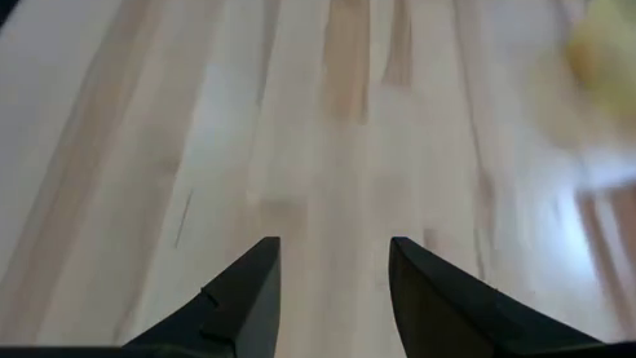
Estimate depth: the spot at x=469, y=102. [inches] Number only.
Answer:
15.4
Work out how far the spot at x=440, y=73 is from the camera's viewpoint. [inches] Number only.
Answer:
15.8
Measure the straight-line distance from the spot at x=568, y=145 to the spot at x=301, y=337. [inches] Number only.
Answer:
12.6
Quick one: the spot at x=519, y=197 or the spot at x=301, y=337, which is farther out from the camera?
Answer:
spot at x=519, y=197
please estimate depth for the spot at x=568, y=145
[inches] Number only.
Answer:
15.9
Find the distance between the spot at x=498, y=140 and the camera. [inches] Number only.
Answer:
14.9
